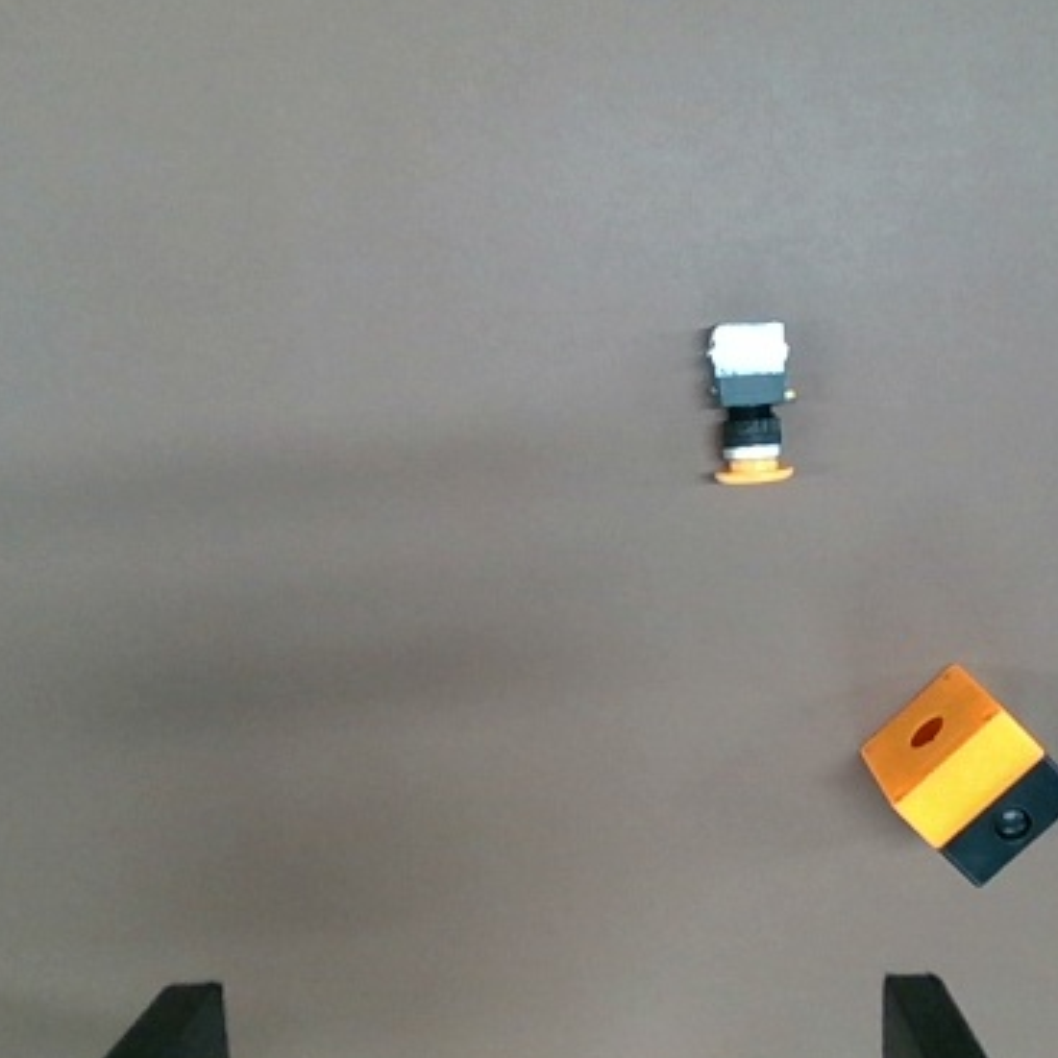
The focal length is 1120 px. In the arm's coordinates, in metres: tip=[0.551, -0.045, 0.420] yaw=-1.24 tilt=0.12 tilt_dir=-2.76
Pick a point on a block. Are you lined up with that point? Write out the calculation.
Block: at (958, 768)
Going straight down, the gripper lands at: (595, 518)
Offset right in the image ≈ 0.172 m
Offset up in the image ≈ -0.111 m
Image right, in the arm's axes = (cos(yaw), sin(yaw)) = (cos(-1.24), sin(-1.24)) = (0.325, -0.946)
Image up, in the arm's axes = (-sin(yaw), cos(yaw)) = (0.946, 0.325)
Move = offset right × image right + offset up × image up = 0.172 × (0.325, -0.946) + (-0.111) × (0.946, 0.325) = (-0.049, -0.199) m
Target = tip + move = (0.551, -0.045) + (-0.049, -0.199) = (0.502, -0.244) m
Distance to move = √((-0.049)² + (-0.199)²) = 0.205 m
Lined up (within 0.02 m)? 0.205 ≥ 0.02, so no
